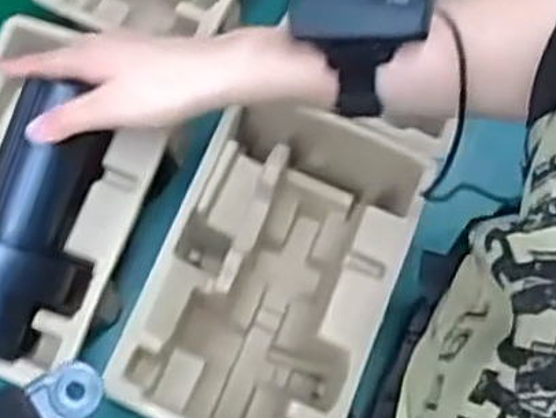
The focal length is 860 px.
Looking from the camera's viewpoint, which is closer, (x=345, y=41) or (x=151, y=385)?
(x=345, y=41)

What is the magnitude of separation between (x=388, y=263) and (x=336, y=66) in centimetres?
16.0

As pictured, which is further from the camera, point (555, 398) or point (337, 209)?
point (337, 209)

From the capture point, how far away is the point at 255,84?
1.544 ft

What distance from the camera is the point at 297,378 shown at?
64.1cm

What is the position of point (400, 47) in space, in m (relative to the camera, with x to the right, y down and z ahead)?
(0.061, -0.082, 0.436)

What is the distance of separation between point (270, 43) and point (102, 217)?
15.8 centimetres

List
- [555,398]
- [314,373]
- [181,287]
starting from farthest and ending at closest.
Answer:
[314,373], [181,287], [555,398]

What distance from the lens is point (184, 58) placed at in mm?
490

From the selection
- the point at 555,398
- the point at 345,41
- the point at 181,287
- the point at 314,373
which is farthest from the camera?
the point at 314,373

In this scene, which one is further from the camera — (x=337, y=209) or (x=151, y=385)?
(x=337, y=209)

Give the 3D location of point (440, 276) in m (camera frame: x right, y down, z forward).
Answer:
(0.095, 0.038, 0.533)

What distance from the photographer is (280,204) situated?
0.63 m

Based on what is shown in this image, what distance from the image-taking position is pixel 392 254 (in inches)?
22.20

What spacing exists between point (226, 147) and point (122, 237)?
0.09 metres

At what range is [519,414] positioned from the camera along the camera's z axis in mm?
296

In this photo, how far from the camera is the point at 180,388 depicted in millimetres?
592

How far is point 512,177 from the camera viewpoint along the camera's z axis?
65.8 cm

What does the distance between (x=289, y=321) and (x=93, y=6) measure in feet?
0.92

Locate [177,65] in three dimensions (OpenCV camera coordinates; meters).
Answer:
(-0.058, -0.083, 0.488)

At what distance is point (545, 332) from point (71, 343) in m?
0.32

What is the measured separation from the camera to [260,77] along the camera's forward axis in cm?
47.0
